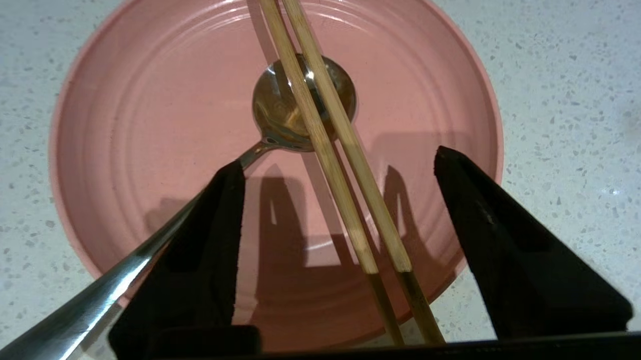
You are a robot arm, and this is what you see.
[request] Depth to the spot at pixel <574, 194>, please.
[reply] Roughly 17.2cm from the viewpoint.
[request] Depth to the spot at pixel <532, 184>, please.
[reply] Roughly 17.3cm from the viewpoint.
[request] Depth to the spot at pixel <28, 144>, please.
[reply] Roughly 16.8cm from the viewpoint.
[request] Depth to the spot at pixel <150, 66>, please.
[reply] Roughly 16.5cm from the viewpoint.
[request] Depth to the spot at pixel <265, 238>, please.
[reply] Roughly 15.3cm from the viewpoint.
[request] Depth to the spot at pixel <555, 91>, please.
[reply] Roughly 19.1cm from the viewpoint.
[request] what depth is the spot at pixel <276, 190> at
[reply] Roughly 16.0cm from the viewpoint.
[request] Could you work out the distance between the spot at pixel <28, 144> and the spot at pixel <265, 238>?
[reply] roughly 13.3cm
